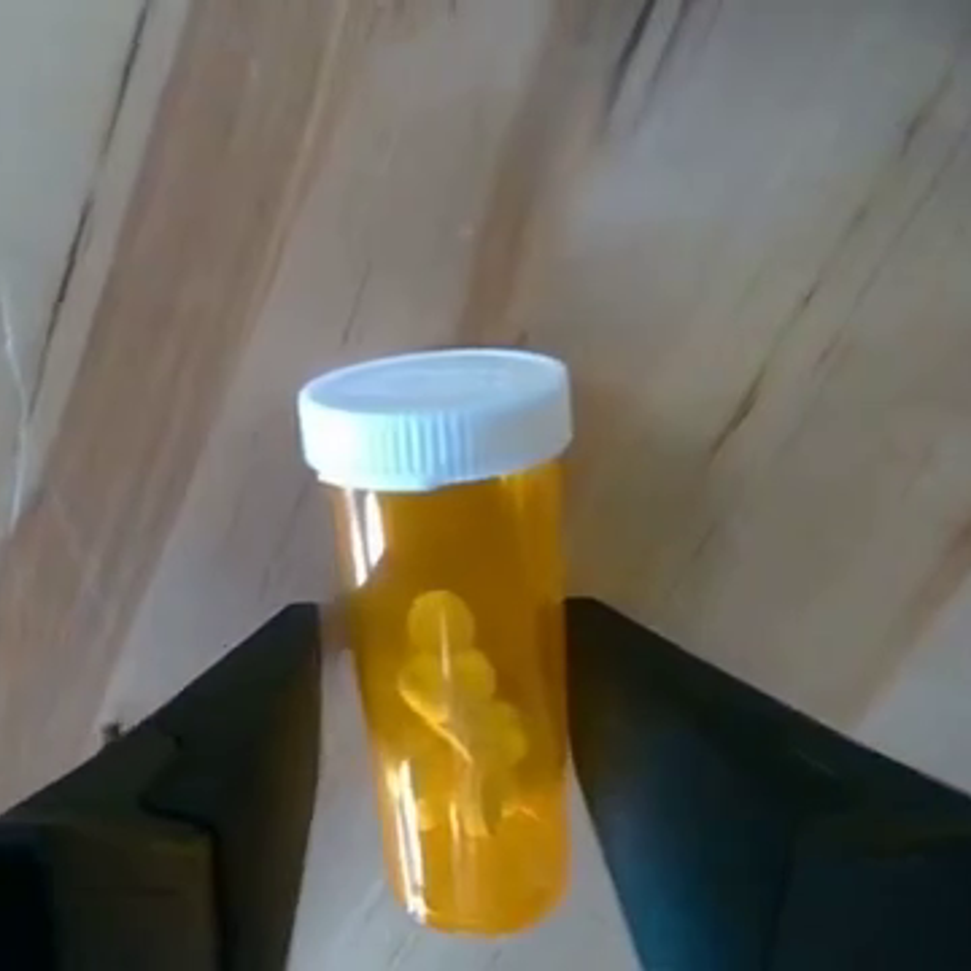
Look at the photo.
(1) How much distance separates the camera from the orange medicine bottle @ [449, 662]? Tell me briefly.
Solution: Somewhere near 3.6 inches.
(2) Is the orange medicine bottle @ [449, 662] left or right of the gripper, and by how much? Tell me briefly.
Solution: About 0.1 inches left.
